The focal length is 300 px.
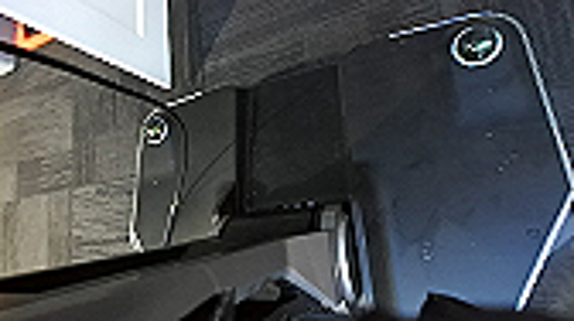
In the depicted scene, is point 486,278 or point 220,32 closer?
point 486,278

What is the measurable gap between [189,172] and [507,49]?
509 millimetres

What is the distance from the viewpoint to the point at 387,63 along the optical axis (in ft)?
1.42

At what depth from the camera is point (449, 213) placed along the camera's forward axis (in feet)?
1.17

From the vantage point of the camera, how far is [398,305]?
35.7cm

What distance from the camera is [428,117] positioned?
393 millimetres

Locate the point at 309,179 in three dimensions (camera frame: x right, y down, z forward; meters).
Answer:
(0.048, 0.025, 0.475)

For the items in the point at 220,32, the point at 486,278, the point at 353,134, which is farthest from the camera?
the point at 220,32

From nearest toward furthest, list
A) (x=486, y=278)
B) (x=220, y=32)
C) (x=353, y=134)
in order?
(x=486, y=278)
(x=353, y=134)
(x=220, y=32)

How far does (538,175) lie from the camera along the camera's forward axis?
330 millimetres

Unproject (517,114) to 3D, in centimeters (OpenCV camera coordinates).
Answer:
(28.4, -5.8, 35.2)

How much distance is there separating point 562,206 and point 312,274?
27.9cm

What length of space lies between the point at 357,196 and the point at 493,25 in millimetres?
280

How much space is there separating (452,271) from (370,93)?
25.3 centimetres

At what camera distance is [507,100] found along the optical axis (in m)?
0.36

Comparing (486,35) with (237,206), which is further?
(237,206)

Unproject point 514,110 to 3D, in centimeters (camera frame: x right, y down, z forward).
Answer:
(28.1, -6.3, 35.4)

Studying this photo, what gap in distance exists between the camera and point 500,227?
333 mm

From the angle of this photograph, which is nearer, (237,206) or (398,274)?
(398,274)

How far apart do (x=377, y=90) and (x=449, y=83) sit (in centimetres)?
9.1

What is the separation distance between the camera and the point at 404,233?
0.37 m

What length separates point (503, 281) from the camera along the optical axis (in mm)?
321

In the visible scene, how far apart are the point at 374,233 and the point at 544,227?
178mm
